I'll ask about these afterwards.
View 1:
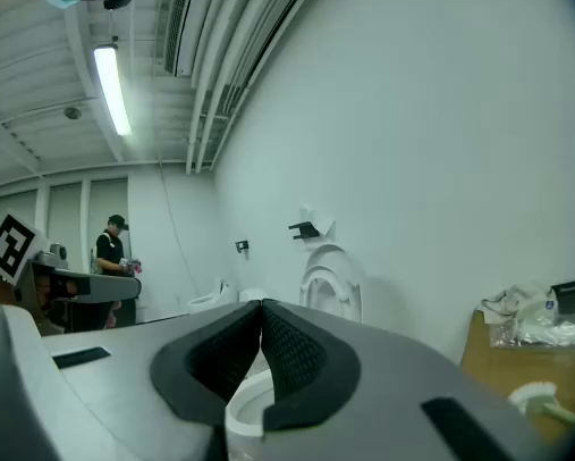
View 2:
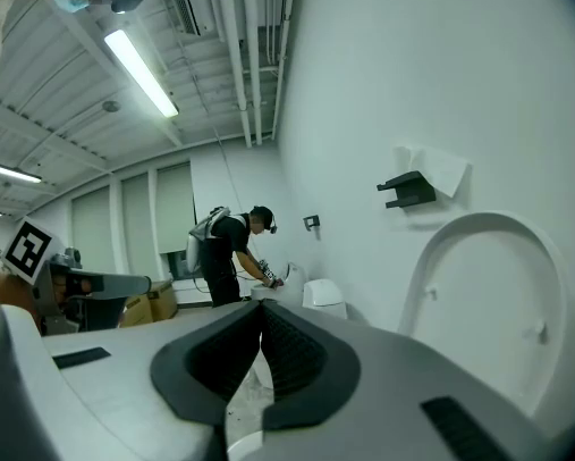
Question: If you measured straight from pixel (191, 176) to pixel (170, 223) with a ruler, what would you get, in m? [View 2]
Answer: 0.97 m

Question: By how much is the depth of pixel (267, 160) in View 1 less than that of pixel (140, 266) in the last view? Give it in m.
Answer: 1.12 m

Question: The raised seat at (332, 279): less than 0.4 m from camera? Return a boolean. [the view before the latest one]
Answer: false

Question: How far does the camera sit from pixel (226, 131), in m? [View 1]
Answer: 1.99 m

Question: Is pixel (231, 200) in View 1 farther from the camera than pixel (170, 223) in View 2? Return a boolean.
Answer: false

